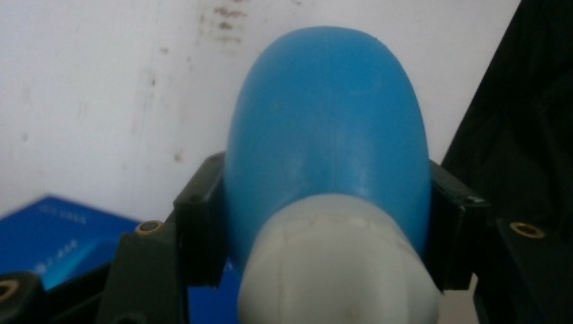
How far does the blue bottle near [327, 128] lie from the point of view of this shot? I need it in centimetres.
Approximately 7.4 centimeters

what depth is the point at [38, 222] at
I need it in centimetres.
Approximately 27.5 centimeters

In this image, is the point at [127, 239] over 20 centimeters away from the camera?
No

Find the distance between the point at [18, 267] and the camera. I need it in centimetres.
Approximately 22.9 centimeters

does the point at [410, 69] sit closer to the lens than the point at [557, 74] does
Yes

In the actual world, the point at [38, 222] is how far from the blue bottle near [327, 128]? I need it in centimetres.
Approximately 32.3 centimeters

